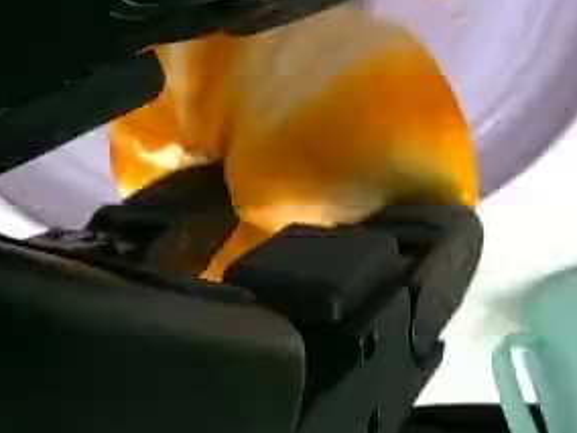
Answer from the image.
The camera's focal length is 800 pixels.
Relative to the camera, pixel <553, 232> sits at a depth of 358 mm.
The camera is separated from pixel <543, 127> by 257 mm.
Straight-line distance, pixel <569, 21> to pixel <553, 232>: 145 mm.
